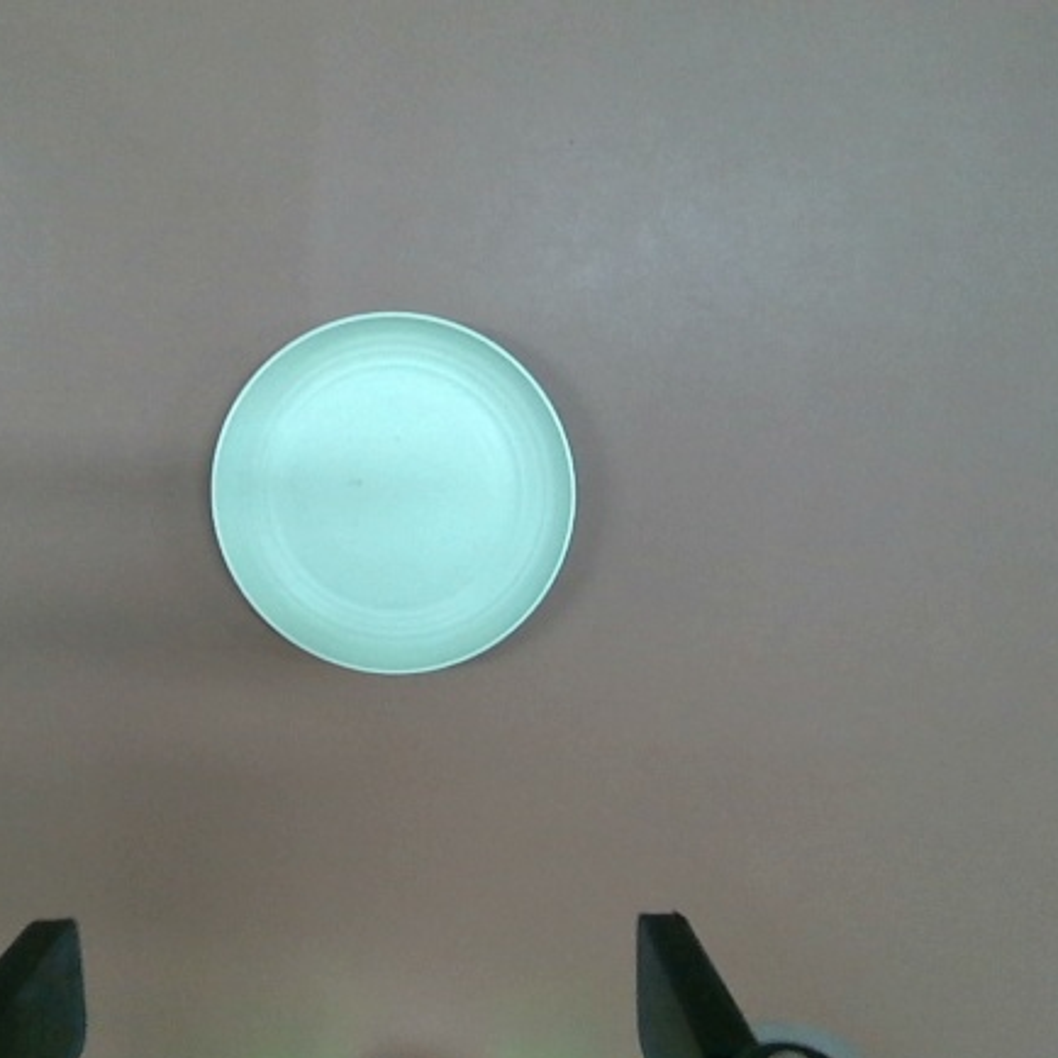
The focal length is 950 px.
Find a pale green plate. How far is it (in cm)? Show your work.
Location: (393, 474)
Edges: (213, 492), (574, 492)
Size in pixels = 574 - 213 = 361 px
Real size ≈ 22.2 cm
Depth = focal length * real size / size in pixels = 950 * 22.2 / 361 = 58.4 cm
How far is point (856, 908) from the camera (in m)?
0.66
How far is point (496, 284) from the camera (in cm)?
56.7
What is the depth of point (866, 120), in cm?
53.3
